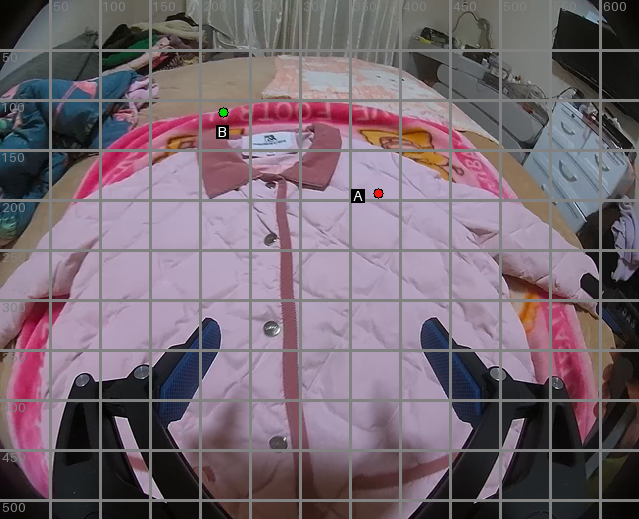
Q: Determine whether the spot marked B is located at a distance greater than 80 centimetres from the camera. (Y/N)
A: N
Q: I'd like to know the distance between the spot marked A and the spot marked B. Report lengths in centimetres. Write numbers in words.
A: thirty-eight centimetres
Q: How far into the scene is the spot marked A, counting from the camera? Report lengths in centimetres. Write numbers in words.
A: thirty-one centimetres
